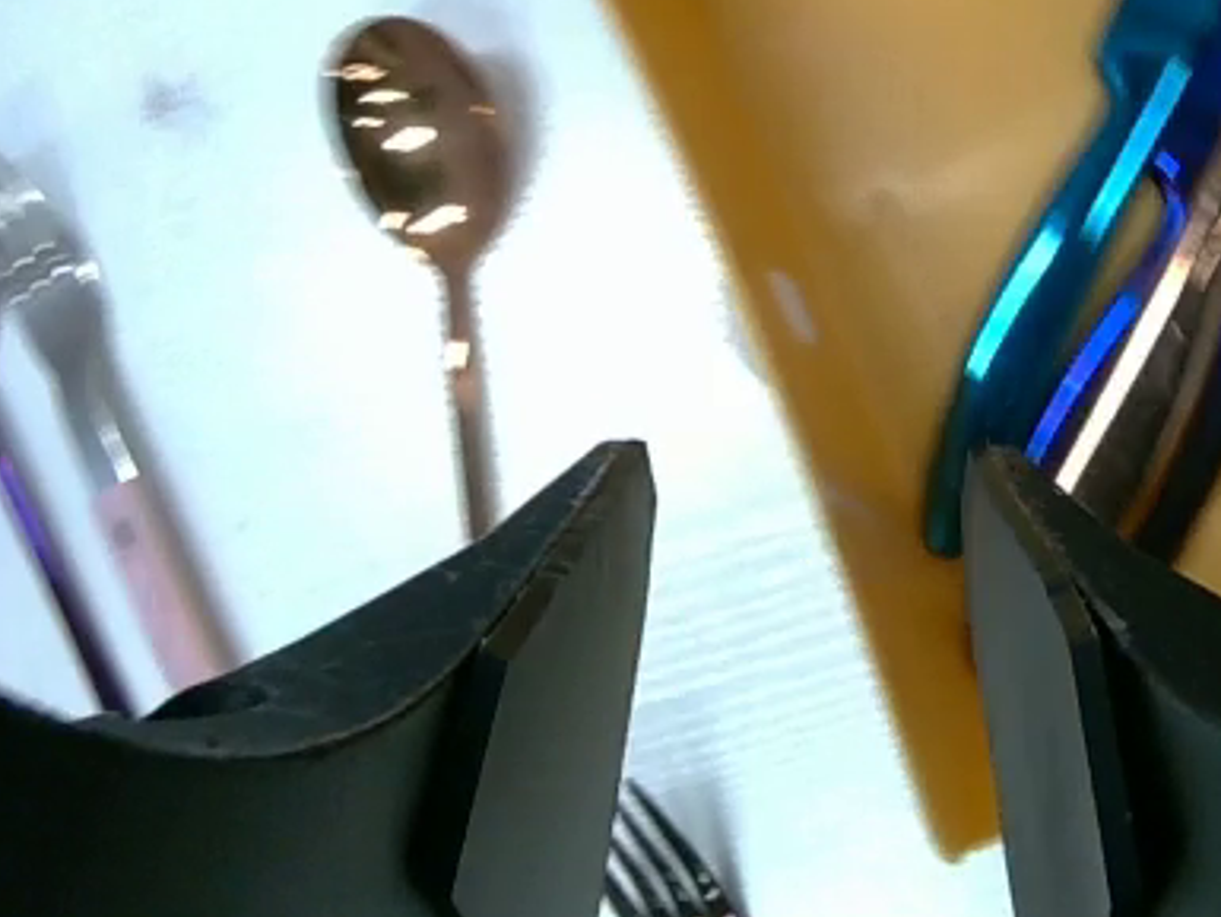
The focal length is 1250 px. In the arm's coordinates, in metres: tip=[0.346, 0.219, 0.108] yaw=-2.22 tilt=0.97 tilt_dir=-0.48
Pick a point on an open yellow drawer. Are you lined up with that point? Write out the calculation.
Open yellow drawer: pixel (848, 87)
Going straight down, the gripper lands at: (939, 451)
Offset right in the picture ≈ -0.018 m
Offset up in the picture ≈ 0.077 m
Picture right, in the arm's axes = (cos(yaw), sin(yaw)) = (cos(-2.22), sin(-2.22)) = (-0.605, -0.797)
Picture up, in the arm's axes = (-sin(yaw), cos(yaw)) = (0.797, -0.605)
Move = offset right · picture right + offset up · picture up = -0.018 · (-0.605, -0.797) + 0.077 · (0.797, -0.605) = (0.072, -0.032) m
New position = tip + move = (0.346, 0.219) + (0.072, -0.032) = (0.418, 0.187) m
Distance to move = √(0.072² + (-0.032)²) = 0.079 m
Lined up (within 0.02 m)? 0.079 ≥ 0.02, so no
